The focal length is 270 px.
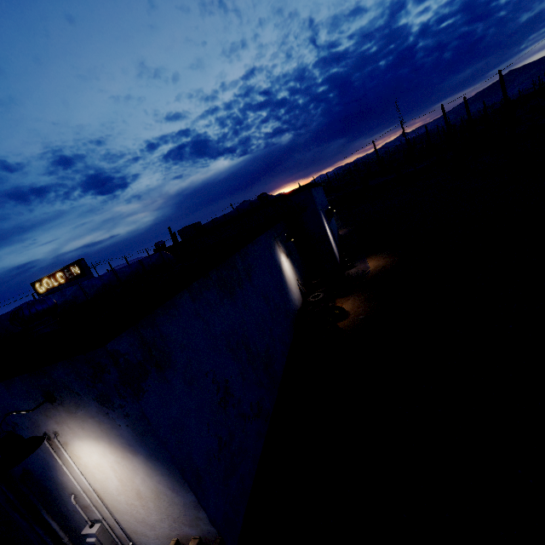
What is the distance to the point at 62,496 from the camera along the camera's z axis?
3887 mm

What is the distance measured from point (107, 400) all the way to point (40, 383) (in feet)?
3.00

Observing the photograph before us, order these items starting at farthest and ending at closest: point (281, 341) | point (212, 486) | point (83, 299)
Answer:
point (281, 341)
point (83, 299)
point (212, 486)

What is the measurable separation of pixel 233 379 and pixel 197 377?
968 mm

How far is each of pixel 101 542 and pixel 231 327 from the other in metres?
3.47

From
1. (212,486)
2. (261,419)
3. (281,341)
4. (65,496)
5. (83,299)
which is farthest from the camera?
(281,341)

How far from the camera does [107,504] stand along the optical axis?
12.2 ft

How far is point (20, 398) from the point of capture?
340 centimetres

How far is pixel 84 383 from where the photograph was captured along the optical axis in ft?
10.0

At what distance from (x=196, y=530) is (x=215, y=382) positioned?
174cm

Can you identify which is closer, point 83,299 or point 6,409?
point 6,409

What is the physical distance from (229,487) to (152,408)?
70.4 inches

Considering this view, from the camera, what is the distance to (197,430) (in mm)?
3602

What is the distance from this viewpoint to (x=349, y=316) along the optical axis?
32.7 ft

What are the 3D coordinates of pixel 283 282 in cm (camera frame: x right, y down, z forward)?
(40, 34, 949)

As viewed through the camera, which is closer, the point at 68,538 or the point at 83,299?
the point at 68,538

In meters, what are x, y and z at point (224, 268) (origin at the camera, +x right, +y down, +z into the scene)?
(-1.02, -0.08, 5.80)

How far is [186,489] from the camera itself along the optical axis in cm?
324

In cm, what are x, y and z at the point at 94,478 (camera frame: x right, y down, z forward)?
(-235, 270, 358)

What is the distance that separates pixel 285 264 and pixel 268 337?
428cm

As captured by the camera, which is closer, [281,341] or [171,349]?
[171,349]

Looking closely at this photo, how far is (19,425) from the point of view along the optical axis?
11.7 ft

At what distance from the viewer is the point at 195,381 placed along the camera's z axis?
3.88 meters
